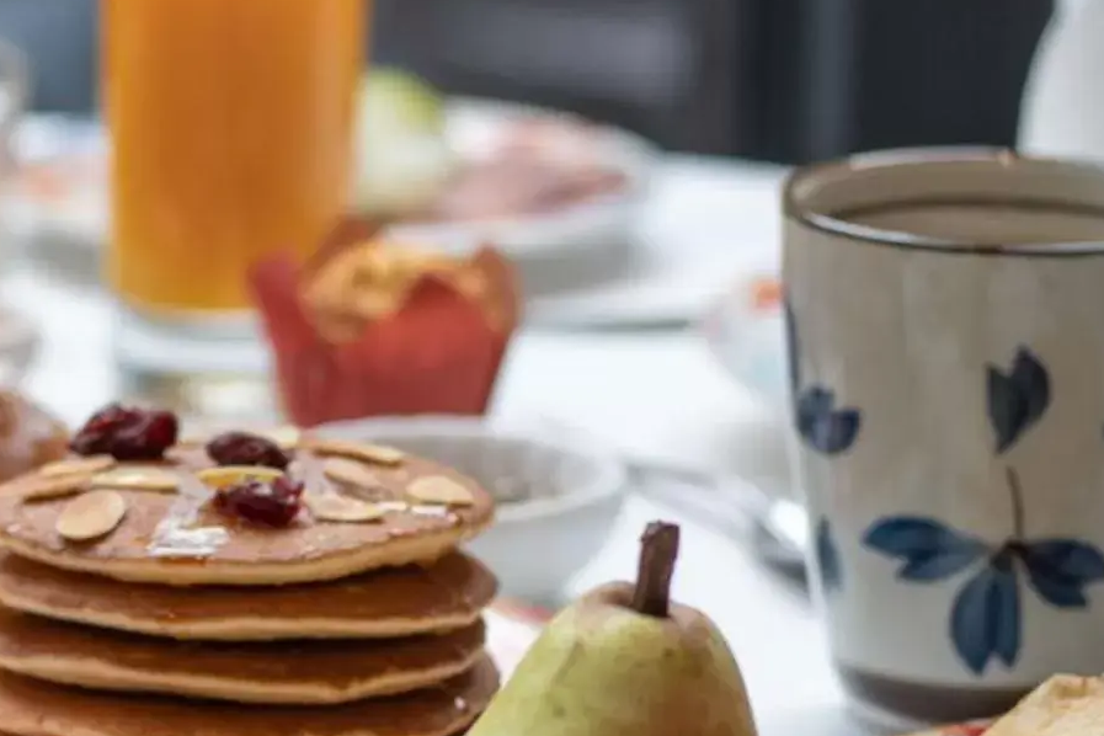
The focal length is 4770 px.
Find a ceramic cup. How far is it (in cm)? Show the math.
Position in the image: (993, 411)
Opposite edges: (969, 716), (1018, 155)
Size in the image = √((1018 - 969)² + (716 - 155)²) = 563 px
True size ≈ 11.7 cm
Depth = focal length · true size / size in the image = 4770 · 11.7 / 563 = 99.1 cm
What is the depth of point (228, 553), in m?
0.912
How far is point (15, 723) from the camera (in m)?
0.923
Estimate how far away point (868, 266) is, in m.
0.980
